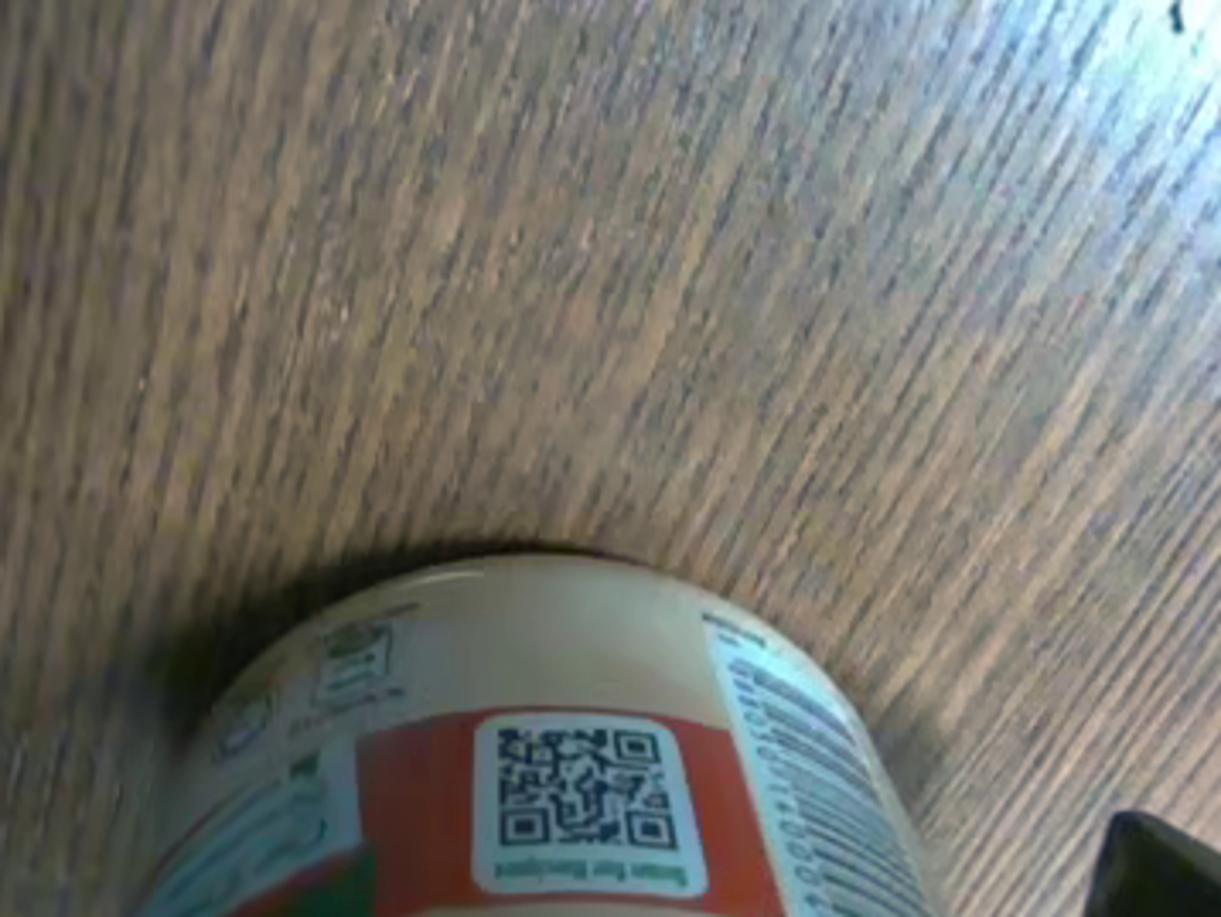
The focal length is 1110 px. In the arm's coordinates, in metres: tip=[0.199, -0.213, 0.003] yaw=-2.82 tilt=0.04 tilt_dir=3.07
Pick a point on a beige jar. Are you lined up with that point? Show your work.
Beige jar: at (543, 864)
Going straight down, the gripper lands at: (522, 759)
Gap right in the picture: about 0.000 m
Gap up in the picture: about 0.026 m (measured in the arm's xy plane; from this camera angle, the point appears below the landing spot)
Picture right, in the arm's axes = (cos(yaw), sin(yaw)) = (cos(-2.82), sin(-2.82)) = (-0.949, -0.316)
Picture up, in the arm's axes = (-sin(yaw), cos(yaw)) = (0.316, -0.949)
Move = gap right * picture right + gap up * picture up = 0.000 * (-0.949, -0.316) + 0.026 * (0.316, -0.949) = (0.008, -0.025) m
New position = tip + move = (0.199, -0.213) + (0.008, -0.025) = (0.207, -0.238) m
Length of the move = sqrt(0.008^2 + (-0.025)^2) = 0.026 m
Lined up (within 0.02 m)? 0.026 >= 0.02, so no
